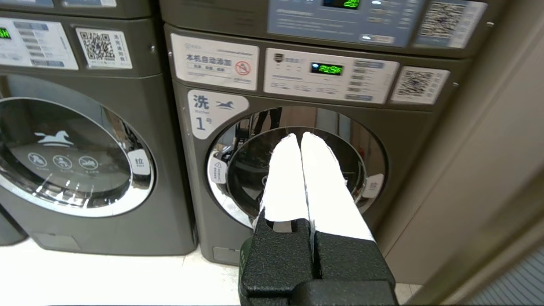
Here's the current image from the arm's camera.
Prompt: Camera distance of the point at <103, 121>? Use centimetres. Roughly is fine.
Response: 77

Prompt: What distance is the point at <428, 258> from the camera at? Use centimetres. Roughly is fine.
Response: 108

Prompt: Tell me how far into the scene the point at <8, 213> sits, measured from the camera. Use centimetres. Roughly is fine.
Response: 114

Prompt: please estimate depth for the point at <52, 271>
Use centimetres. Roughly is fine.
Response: 115

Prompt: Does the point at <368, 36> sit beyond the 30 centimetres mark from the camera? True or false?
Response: True

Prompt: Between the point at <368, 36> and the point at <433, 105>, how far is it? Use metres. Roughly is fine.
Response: 0.26

